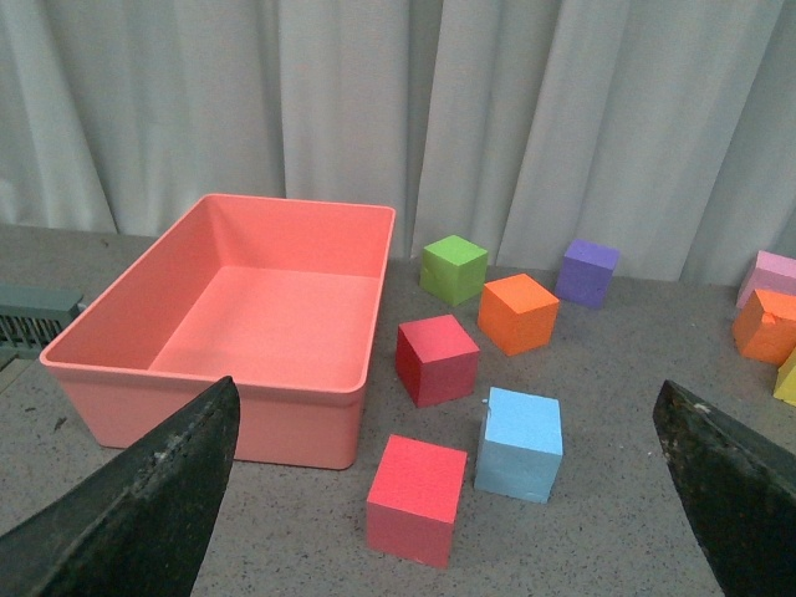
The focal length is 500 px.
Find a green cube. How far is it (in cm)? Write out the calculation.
Position in the image: (454, 261)
Edge pixels: (439, 296), (467, 240)
Size in pixels = sqrt((467 - 439)^2 + (296 - 240)^2) = 63 px
True size: about 8.5 cm
Distance from the camera = focal length * true size / size in pixels = 500 * 8.5 / 63 = 67.5 cm
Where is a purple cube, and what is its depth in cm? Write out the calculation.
Position in the image: (590, 261)
Edge pixels: (578, 302), (595, 243)
Size in pixels = sqrt((595 - 578)^2 + (302 - 243)^2) = 61 px
True size: about 8.2 cm
Distance from the camera = focal length * true size / size in pixels = 500 * 8.2 / 61 = 67.2 cm
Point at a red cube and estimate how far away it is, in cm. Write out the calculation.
Position in the image: (413, 498)
Edge pixels: (401, 556), (428, 443)
Size in pixels = sqrt((428 - 401)^2 + (556 - 443)^2) = 116 px
True size: about 8.2 cm
Distance from the camera = focal length * true size / size in pixels = 500 * 8.2 / 116 = 35.3 cm
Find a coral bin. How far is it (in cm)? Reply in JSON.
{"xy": [258, 291], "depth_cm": 63.8}
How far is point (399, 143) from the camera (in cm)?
65.4
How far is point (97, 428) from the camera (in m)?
0.411
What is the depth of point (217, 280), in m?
0.656
